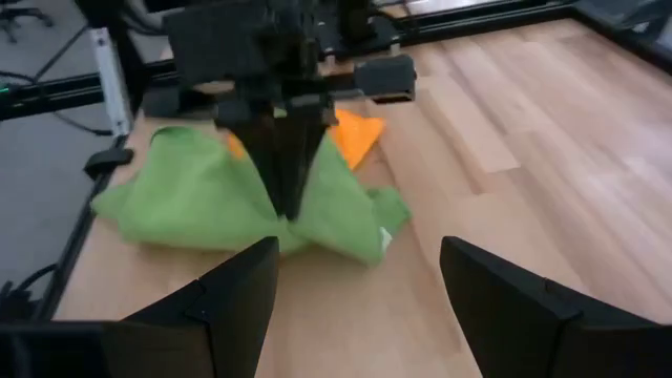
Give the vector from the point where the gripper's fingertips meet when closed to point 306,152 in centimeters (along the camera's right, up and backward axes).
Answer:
(-3.1, 4.5, -12.9)

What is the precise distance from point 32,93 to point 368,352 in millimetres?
642

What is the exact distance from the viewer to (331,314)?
0.272 meters

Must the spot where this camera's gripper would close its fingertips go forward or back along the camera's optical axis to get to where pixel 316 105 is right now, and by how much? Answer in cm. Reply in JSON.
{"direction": "forward", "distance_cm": 10.9}

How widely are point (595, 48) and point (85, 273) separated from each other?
2.343 feet

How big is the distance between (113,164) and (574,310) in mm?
492

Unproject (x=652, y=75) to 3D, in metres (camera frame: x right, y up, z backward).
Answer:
(0.417, 0.152, -0.443)

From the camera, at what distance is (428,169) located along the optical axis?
369 mm

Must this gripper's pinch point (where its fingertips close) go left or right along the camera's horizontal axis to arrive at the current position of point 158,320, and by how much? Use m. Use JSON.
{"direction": "left", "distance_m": 0.040}

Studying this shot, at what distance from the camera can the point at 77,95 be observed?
0.534 meters

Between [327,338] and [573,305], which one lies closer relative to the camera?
[573,305]

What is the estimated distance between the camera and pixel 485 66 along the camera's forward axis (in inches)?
19.57

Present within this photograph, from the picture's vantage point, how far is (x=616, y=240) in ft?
0.947

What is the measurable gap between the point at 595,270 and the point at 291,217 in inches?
9.80

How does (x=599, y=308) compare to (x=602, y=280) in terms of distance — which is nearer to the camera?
(x=599, y=308)

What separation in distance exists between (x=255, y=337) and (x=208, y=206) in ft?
0.762

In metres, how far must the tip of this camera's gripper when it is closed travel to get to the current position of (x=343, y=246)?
0.167

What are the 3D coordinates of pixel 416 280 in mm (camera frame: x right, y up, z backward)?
(68, -75, -284)

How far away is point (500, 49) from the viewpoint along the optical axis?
52.8 cm

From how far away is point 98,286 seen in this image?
1.025 ft

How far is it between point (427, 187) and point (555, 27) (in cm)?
43.0

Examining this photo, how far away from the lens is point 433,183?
35.6cm

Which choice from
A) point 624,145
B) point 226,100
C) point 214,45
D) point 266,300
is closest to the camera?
point 266,300

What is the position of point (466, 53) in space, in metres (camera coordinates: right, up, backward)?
(0.207, 0.216, -0.531)

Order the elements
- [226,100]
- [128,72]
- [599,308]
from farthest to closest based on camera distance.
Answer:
[128,72] → [226,100] → [599,308]

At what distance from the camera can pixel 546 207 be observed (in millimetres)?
320

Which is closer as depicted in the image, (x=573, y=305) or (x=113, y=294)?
(x=573, y=305)
